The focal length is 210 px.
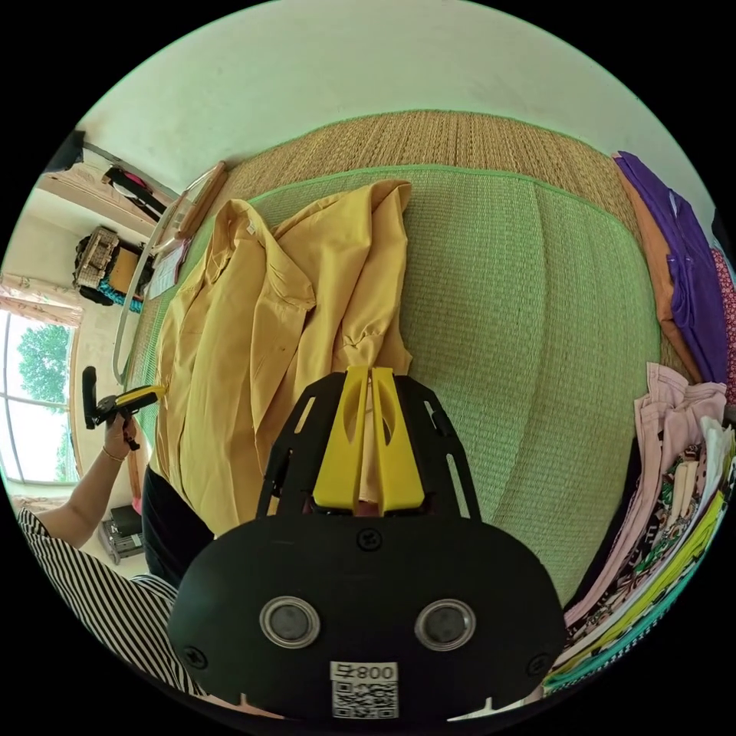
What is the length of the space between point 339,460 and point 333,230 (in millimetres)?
299

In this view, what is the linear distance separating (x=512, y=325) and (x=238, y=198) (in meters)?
0.689

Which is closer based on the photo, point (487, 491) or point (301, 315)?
point (487, 491)

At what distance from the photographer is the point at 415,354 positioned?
224 millimetres

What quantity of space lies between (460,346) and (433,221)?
6.55 inches

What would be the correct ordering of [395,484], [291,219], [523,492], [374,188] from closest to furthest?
[395,484] → [523,492] → [374,188] → [291,219]

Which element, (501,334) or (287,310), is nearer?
(501,334)

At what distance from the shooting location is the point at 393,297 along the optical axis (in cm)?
22.2

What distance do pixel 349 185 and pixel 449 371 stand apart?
342 mm

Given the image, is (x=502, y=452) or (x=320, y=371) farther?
(x=320, y=371)

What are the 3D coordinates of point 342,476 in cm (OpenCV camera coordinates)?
(-0.9, 3.4, 6.5)

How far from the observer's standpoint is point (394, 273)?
229 millimetres

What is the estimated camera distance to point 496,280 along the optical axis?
20.0cm

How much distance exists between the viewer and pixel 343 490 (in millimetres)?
61

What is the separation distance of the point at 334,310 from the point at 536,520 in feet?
1.101

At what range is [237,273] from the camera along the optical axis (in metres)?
0.271

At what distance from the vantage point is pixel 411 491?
0.201 feet

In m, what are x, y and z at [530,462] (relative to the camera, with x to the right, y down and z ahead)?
(0.162, 0.091, 0.172)

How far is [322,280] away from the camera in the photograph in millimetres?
256

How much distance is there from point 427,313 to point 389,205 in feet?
0.519

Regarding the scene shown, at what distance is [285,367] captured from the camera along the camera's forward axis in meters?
0.258

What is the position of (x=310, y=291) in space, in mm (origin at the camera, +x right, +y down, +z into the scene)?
(-76, -103, 256)

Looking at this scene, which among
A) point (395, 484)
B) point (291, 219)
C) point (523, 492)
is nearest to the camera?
point (395, 484)
